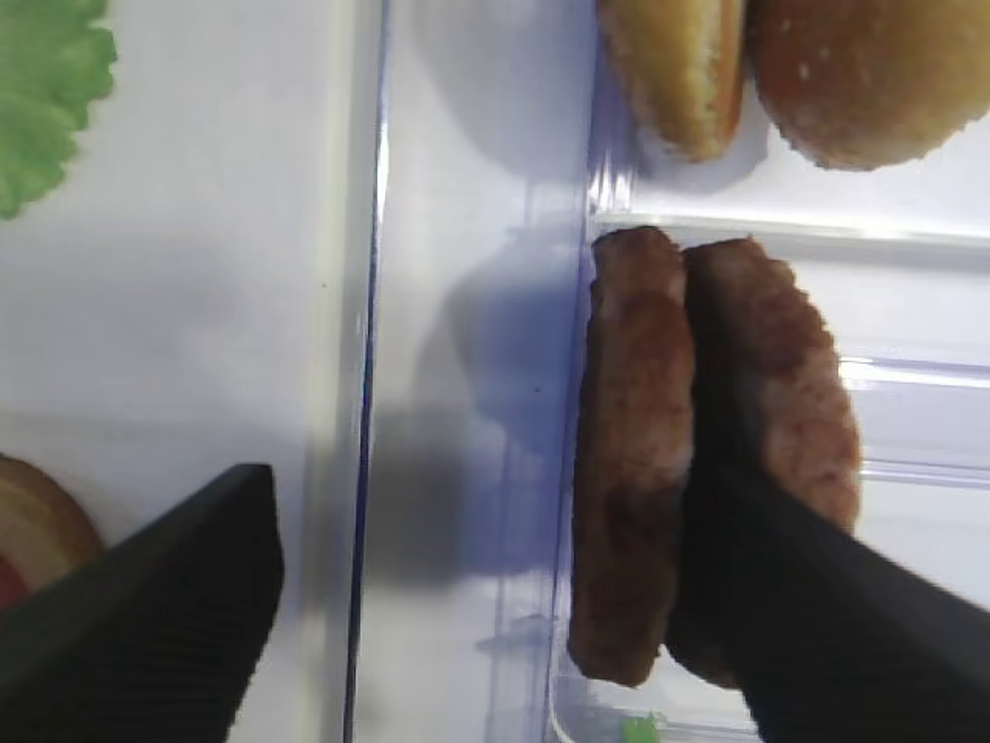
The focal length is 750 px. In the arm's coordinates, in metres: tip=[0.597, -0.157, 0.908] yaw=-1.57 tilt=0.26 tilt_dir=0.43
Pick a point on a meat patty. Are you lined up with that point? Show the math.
Meat patty: pixel (634, 424)
Spot straight below the gripper: (531, 389)
Error right in the image ≈ 0.022 m
Error up in the image ≈ 0.013 m (as if seen from straight overhead; perspective puts the point's pixel below the landing spot)
Image right, in the arm's axes = (cos(yaw), sin(yaw)) = (cos(-1.57), sin(-1.57)) = (0.001, -1.000)
Image up, in the arm's axes = (-sin(yaw), cos(yaw)) = (1.000, 0.001)
Move = error right × image right + error up × image up = 0.022 × (0.001, -1.000) + 0.013 × (1.000, 0.001) = (0.013, -0.022) m
Target = tip + move = (0.597, -0.157) + (0.013, -0.022) = (0.610, -0.179) m
Distance to move = √(0.013² + (-0.022)²) = 0.026 m
Lined up (within 0.02 m)? 0.026 ≥ 0.02, so no
